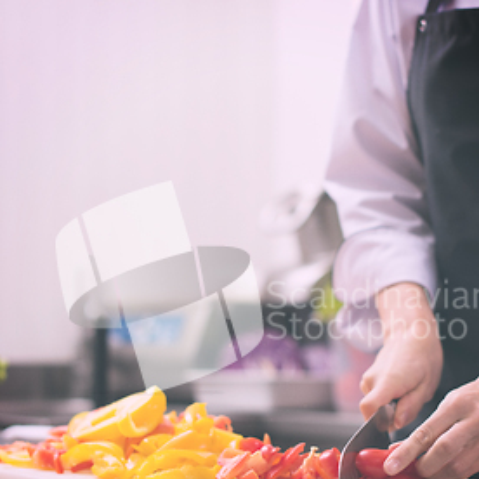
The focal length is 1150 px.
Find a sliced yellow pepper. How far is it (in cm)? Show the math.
Location: (120, 417)
Edges: (70, 433), (165, 403)
Size in the image = sqrt((165 - 70)^2 + (433 - 403)^2) = 100 px
Actual size ≈ 8.4 cm
Distance from the camera = focal length * actual size / size in the image = 1150 * 8.4 / 100 = 96.6 cm
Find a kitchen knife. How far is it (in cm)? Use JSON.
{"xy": [365, 441], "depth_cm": 92.1}
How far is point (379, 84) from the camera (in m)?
1.236
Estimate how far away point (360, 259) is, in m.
1.186
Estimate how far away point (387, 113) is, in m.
1.242
